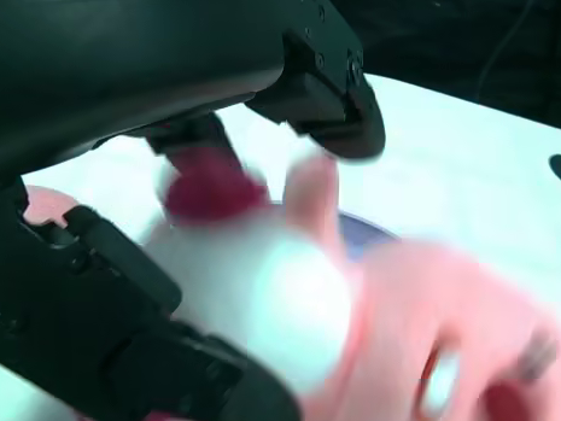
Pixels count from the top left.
[request] Which one's nearer, the plate at x=368, y=233 or the surface at x=221, y=37?
[reply] surface at x=221, y=37
[request] For this image, determine the depth of the surface at x=146, y=352. Measure in metres. Just the number.
[reply] 0.090
[request] How far back from the surface at x=491, y=240 is the surface at x=556, y=72 along the optical axis? Measure in metres. Just the number.
[reply] 0.356
[request] Estimate the distance between the camera and the surface at x=514, y=203. Measure in metres. Just the number.
[reply] 0.393
[request] Give the 3D distance separating the surface at x=491, y=240 and the plate at x=368, y=233. Measure in metres. Just the number.
[reply] 0.120
[request] I need to know which of the surface at x=492, y=240 and the surface at x=526, y=52 is farther from the camera.
[reply] surface at x=526, y=52
